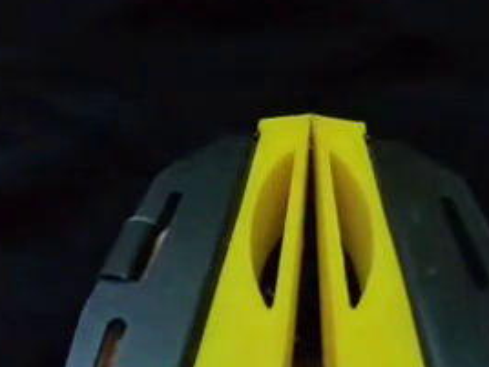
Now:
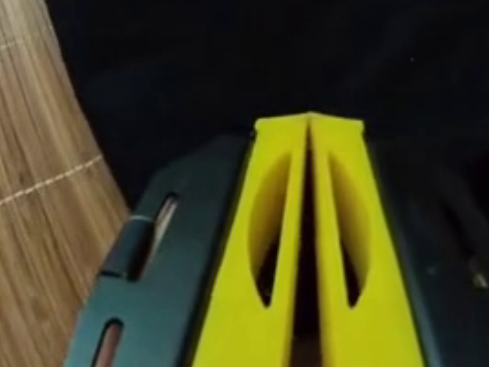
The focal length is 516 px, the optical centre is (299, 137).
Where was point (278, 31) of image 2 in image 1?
out of view
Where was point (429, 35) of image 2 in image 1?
out of view
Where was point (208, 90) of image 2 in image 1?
out of view
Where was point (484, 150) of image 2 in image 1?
out of view
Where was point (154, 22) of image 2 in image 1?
out of view
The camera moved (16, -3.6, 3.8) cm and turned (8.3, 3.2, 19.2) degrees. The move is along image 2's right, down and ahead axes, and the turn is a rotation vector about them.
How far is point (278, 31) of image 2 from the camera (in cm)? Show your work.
Match in image 1: out of view, so can't triangulate
Depth by eye ≈ 20.0 cm
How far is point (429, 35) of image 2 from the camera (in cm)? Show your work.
Match in image 1: out of view, so can't triangulate
Depth by eye ≈ 20.3 cm
